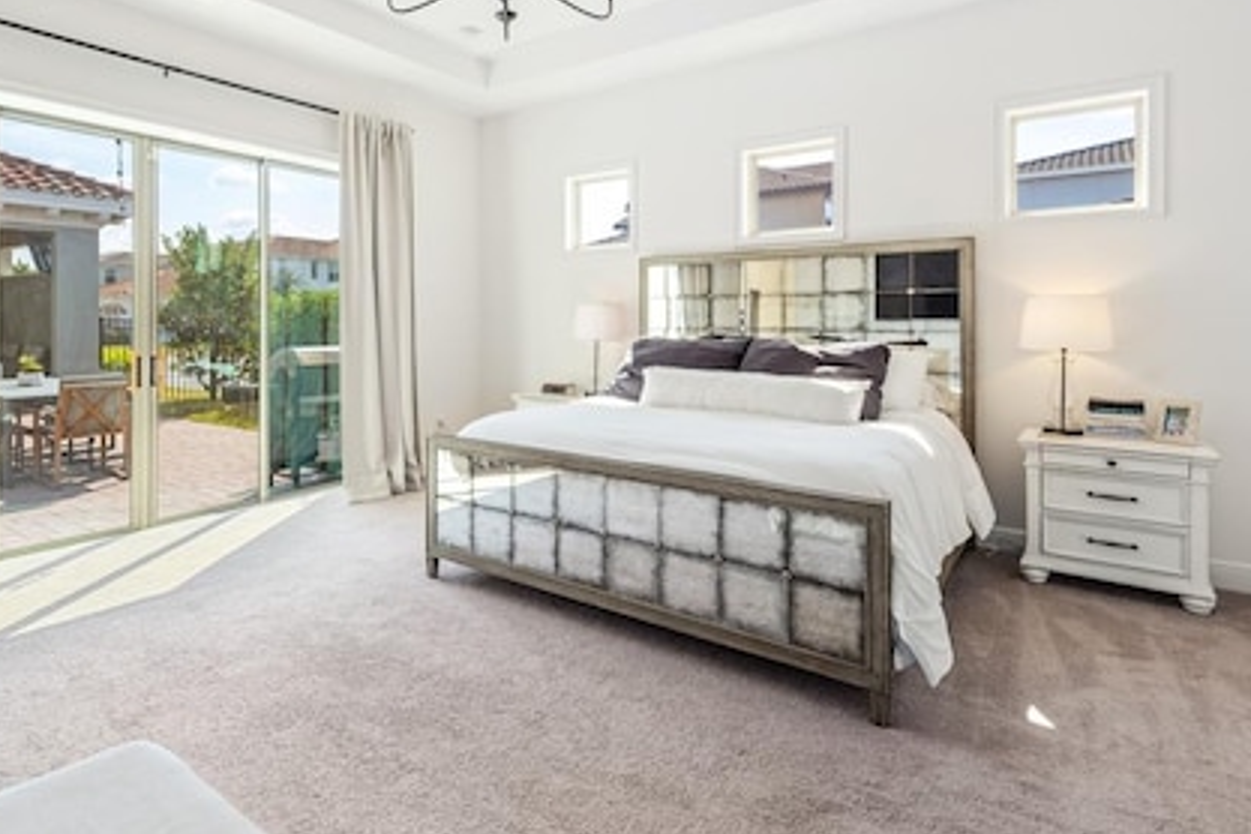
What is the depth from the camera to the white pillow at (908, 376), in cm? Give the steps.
Edge pixels: (908, 345), (908, 412)
Real size across the line of sight ≈ 34.0 cm
Size in pixels = 412 - 345 = 67 px
Focal length ≈ 770 px
Distance from the camera = focal length * real size / size in pixels = 770 * 34.0 / 67 = 390.7 cm
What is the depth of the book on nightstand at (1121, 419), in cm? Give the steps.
Edge pixels: (1083, 416), (1150, 419)
Real size across the line of sight ≈ 30.6 cm
Size in pixels = sqrt((1150 - 1083)^2 + (419 - 416)^2) = 67 px
Distance from the camera = focal length * real size / size in pixels = 770 * 30.6 / 67 = 351.7 cm
